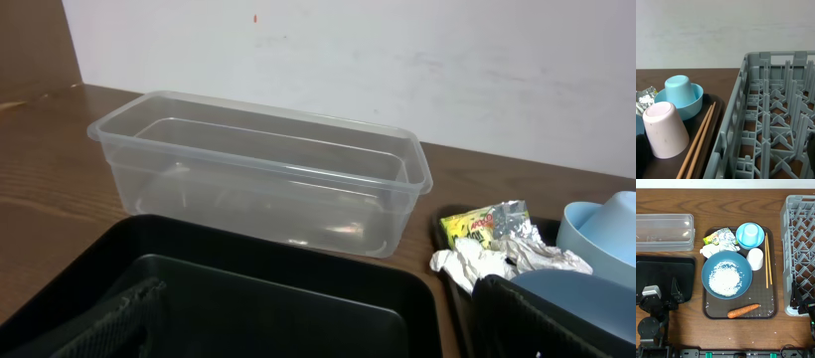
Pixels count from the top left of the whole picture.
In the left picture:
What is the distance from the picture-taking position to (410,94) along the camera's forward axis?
1.843ft

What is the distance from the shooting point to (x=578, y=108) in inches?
21.36

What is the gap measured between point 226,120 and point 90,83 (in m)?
0.42

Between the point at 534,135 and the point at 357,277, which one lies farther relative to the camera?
the point at 534,135

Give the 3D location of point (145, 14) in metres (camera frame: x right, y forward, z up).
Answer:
(-0.298, 0.545, 0.282)

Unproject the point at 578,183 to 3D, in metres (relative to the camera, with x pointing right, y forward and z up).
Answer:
(0.430, 0.534, -0.006)

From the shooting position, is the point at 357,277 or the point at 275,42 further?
the point at 275,42

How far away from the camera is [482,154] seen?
584 mm

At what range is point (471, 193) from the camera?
1.532 ft

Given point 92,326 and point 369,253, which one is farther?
point 369,253

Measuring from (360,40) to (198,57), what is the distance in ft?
0.93

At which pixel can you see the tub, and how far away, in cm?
(257,170), 30.4 cm

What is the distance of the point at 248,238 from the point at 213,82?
0.41 meters

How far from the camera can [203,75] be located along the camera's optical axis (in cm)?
58.1

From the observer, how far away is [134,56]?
584 millimetres

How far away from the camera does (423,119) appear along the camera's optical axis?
58.2cm

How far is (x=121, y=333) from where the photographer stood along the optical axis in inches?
3.00

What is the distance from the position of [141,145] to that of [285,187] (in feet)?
0.44
